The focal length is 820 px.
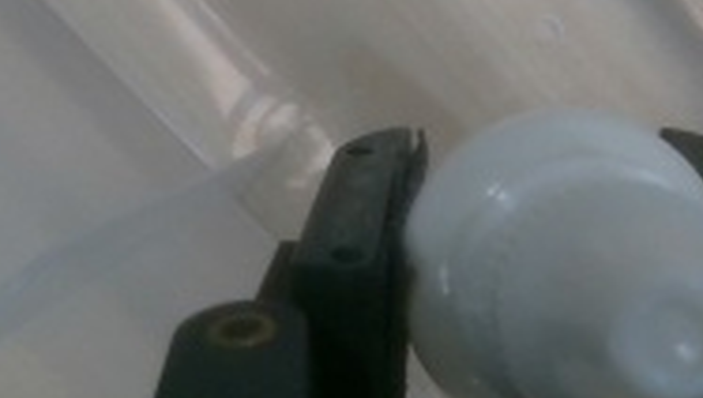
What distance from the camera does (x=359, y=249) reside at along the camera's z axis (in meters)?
0.079

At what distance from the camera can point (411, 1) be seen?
159mm

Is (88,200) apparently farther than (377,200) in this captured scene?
Yes

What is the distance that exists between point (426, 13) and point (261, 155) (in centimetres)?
4.5

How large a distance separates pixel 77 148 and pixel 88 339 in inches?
1.65

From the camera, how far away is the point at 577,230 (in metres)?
0.070

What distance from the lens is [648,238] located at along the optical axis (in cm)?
6.7

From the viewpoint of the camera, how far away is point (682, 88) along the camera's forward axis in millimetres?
153

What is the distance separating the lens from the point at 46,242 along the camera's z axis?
18.4cm

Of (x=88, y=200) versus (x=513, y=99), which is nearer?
(x=513, y=99)

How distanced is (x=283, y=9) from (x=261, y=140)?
0.027 metres

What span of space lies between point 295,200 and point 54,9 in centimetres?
6.2

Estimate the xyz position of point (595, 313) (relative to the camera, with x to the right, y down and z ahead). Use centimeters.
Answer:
(2.0, 0.9, 6.6)

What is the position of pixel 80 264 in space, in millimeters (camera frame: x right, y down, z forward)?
(-56, 14, 183)

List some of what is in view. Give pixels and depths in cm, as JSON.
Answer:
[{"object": "white rounded bottle", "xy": [573, 268], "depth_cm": 6.9}]

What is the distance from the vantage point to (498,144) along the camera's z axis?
0.277ft

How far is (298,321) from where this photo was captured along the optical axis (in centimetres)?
7.4
